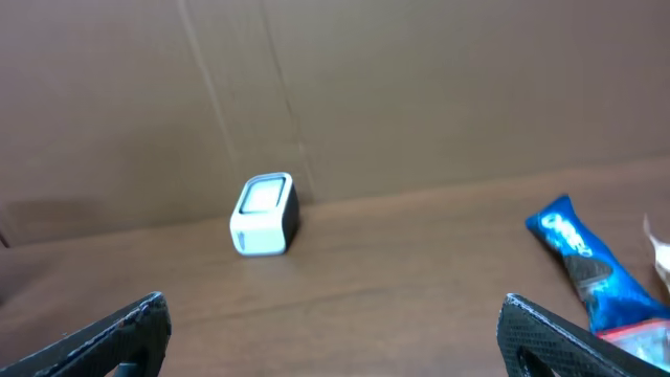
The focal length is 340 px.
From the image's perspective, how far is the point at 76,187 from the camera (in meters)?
0.766

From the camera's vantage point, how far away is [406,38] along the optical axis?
0.558 meters

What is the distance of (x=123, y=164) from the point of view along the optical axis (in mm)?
727

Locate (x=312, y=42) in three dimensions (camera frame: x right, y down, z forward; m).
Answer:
(-0.033, -0.248, 0.582)

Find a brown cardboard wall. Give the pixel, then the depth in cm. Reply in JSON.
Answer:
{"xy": [420, 94], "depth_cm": 59.1}

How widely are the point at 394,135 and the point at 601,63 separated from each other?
1.112ft

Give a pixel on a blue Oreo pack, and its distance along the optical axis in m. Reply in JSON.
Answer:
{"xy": [581, 261], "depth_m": 0.328}

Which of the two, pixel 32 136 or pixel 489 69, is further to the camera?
pixel 32 136

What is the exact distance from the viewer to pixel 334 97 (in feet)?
2.014

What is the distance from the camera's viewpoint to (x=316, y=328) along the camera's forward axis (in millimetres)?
377

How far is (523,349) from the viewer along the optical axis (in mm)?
82

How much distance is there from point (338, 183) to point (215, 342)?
37.3cm

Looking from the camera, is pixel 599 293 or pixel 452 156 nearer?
pixel 599 293

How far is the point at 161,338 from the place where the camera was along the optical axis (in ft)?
0.300

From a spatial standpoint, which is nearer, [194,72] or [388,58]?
[388,58]

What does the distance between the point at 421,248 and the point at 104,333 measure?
1.434 feet

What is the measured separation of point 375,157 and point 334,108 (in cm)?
12.0

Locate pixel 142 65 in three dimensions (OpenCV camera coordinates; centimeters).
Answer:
(-35.7, -23.0, 63.7)

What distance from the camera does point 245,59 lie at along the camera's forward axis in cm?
60.9
